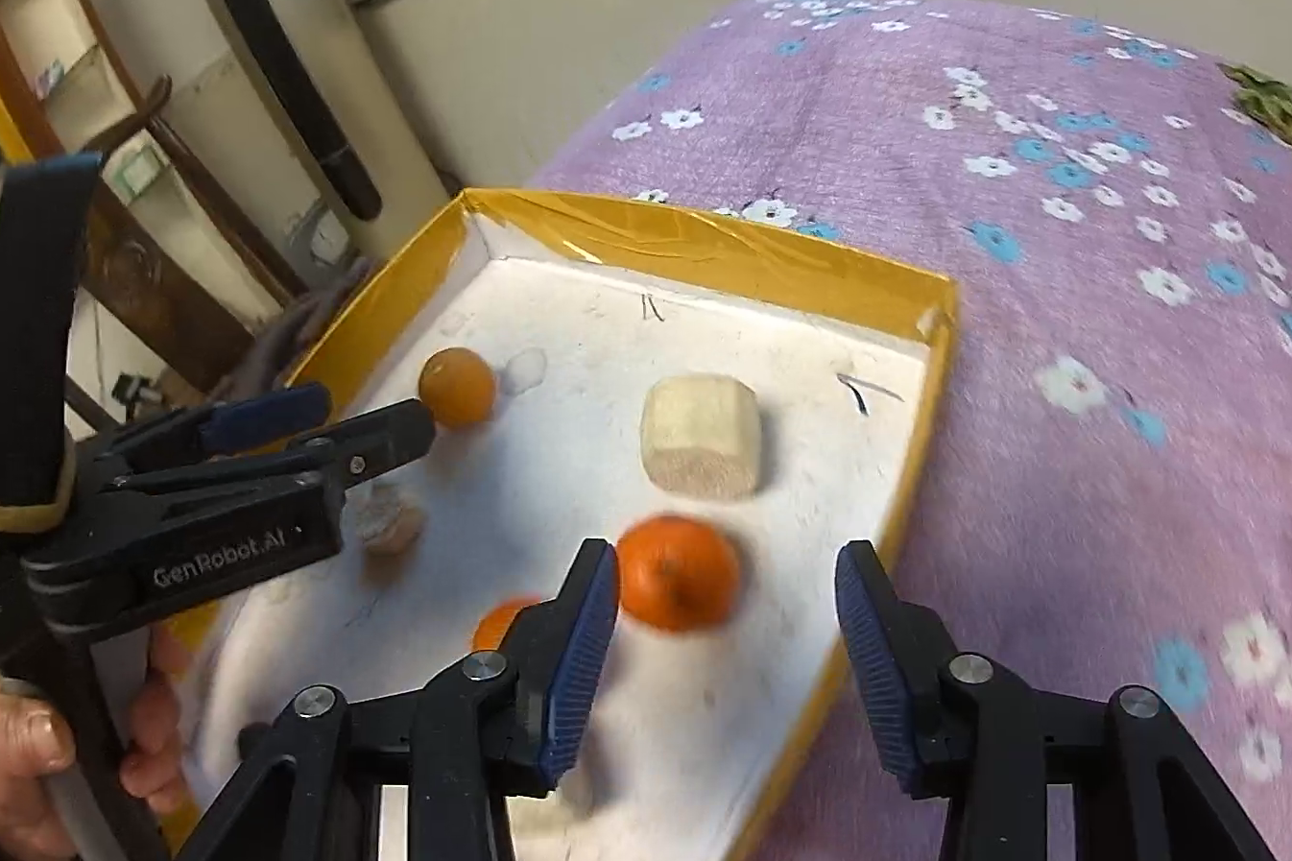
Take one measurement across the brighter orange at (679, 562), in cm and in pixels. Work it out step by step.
Actual size ≈ 3.2 cm
Edge pixels: (676, 515), (684, 632)
Size in the image = √((684 - 676)² + (632 - 515)²) = 117 px
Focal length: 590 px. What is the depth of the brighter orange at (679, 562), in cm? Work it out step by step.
Distance from the camera = focal length × actual size / size in the image = 590 × 3.2 / 117 = 16.1 cm
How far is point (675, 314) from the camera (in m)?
0.23
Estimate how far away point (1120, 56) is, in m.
0.32
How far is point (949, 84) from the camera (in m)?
0.31
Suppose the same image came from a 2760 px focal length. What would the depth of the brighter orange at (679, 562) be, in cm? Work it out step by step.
Distance from the camera = focal length × actual size / size in the image = 2760 × 3.2 / 117 = 75.5 cm
